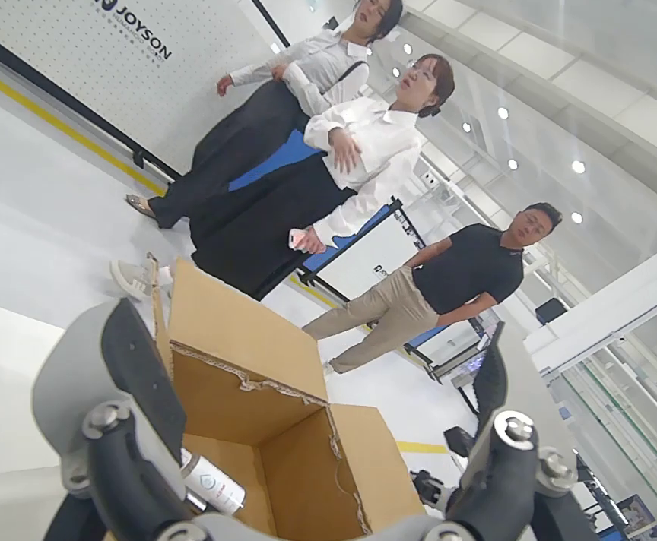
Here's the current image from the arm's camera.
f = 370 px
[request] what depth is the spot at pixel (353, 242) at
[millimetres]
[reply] Approx. 3423 mm.
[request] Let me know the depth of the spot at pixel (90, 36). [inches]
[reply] Approx. 68.8 in.
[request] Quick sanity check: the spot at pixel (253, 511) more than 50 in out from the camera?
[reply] No.
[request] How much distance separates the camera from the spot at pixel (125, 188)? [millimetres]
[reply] Approx. 1993 mm.
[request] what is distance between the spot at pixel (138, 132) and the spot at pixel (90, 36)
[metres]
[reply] Approx. 0.504 m.
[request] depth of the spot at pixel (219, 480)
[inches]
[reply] Approx. 17.4 in.
